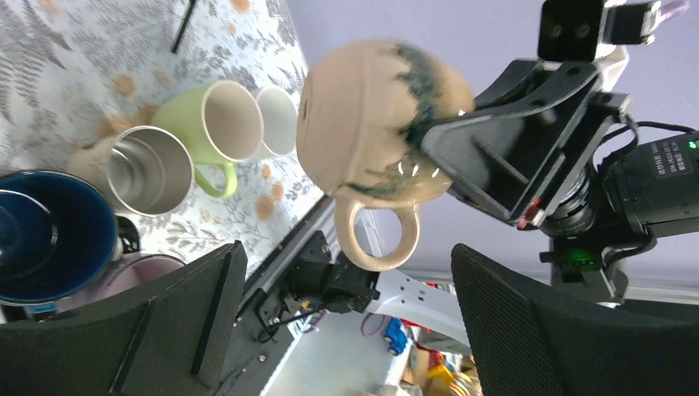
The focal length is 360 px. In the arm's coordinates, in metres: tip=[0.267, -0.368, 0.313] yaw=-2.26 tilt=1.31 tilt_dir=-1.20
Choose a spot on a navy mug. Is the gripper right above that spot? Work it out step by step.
Navy mug: at (64, 234)
Where the gripper would land: (35, 247)
Offset right in the image: about 0.015 m
Offset up in the image: about 0.011 m
Image right, in the arm's axes = (cos(yaw), sin(yaw)) = (cos(-2.26), sin(-2.26)) = (-0.636, -0.772)
Image up, in the arm's axes = (-sin(yaw), cos(yaw)) = (0.772, -0.636)
Move = offset right * image right + offset up * image up = 0.015 * (-0.636, -0.772) + 0.011 * (0.772, -0.636) = (-0.001, -0.019) m
Target = tip + move = (0.267, -0.368) + (-0.001, -0.019) = (0.266, -0.387) m
Distance to move = sqrt((-0.001)^2 + (-0.019)^2) = 0.019 m
Lined up (within 0.02 m)? 0.019 < 0.02, so yes
